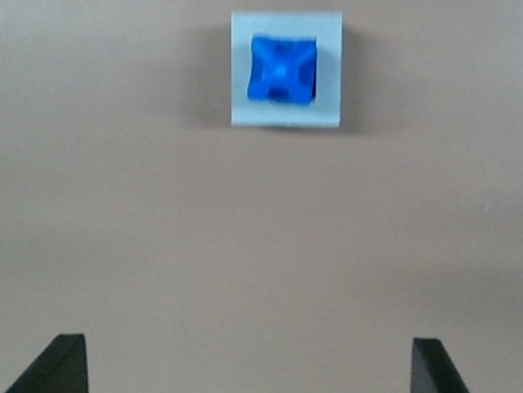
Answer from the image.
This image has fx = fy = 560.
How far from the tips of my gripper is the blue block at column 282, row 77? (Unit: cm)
31.2
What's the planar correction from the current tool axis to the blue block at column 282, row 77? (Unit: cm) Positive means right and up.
[-0.1, 7.1]
